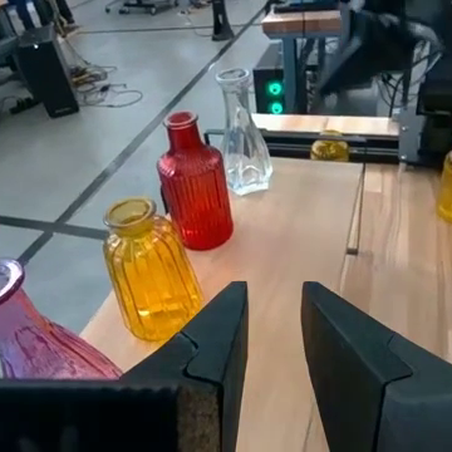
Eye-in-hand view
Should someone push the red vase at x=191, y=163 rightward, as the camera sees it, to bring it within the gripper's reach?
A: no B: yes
B: yes
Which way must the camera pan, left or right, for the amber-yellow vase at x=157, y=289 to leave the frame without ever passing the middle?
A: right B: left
A: right
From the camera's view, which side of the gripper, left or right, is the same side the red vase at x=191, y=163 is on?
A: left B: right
A: left
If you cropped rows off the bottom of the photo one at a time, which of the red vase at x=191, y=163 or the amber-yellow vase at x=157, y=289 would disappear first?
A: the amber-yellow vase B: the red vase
A: the amber-yellow vase
